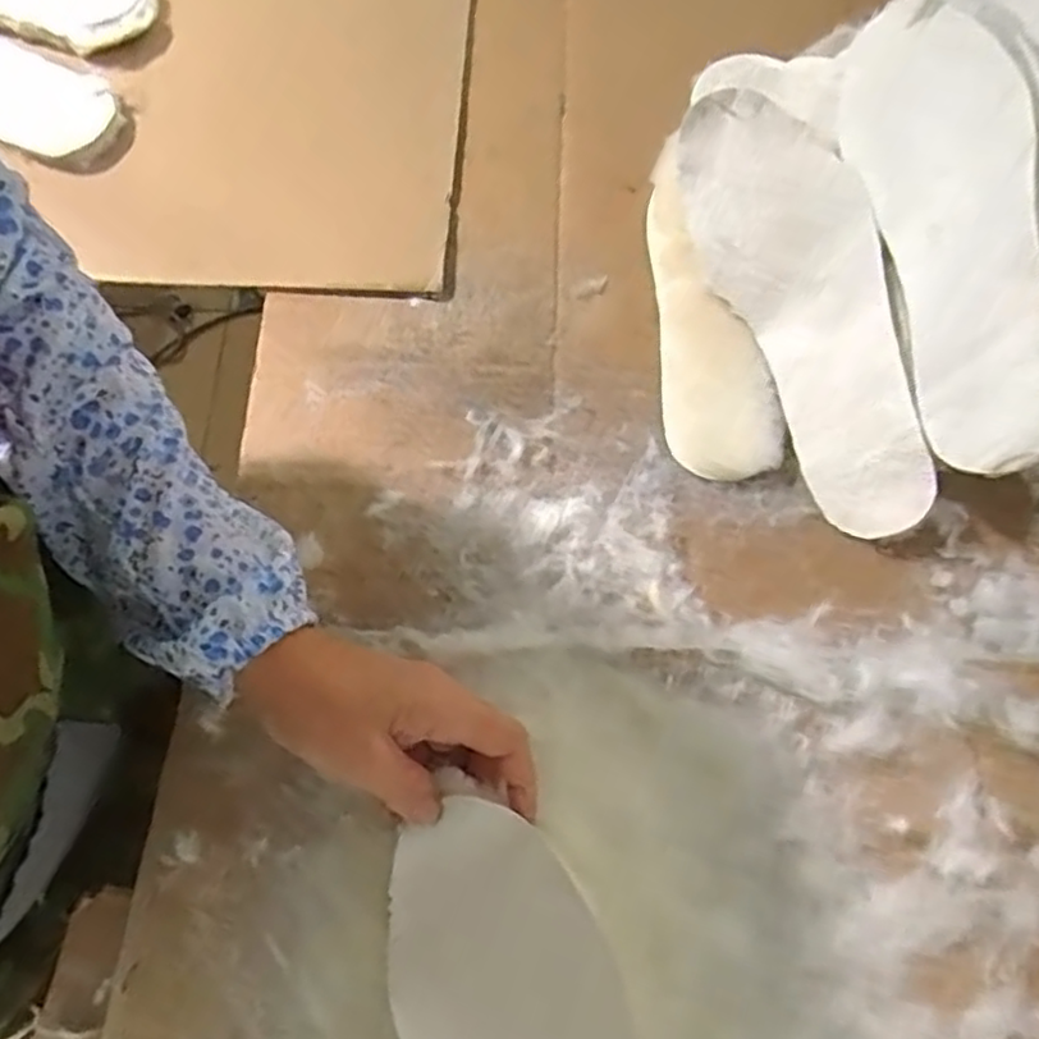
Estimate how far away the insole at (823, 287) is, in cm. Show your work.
Endpoints: (739, 90), (888, 537)
True span ≈ 27.5 cm
Apparent span = √((888 - 739)² + (537 - 90)²) = 471 px
Focal length ≈ 820 px
Distance from the camera = focal length · true span / apparent span = 820 · 27.5 / 471 = 47.9 cm
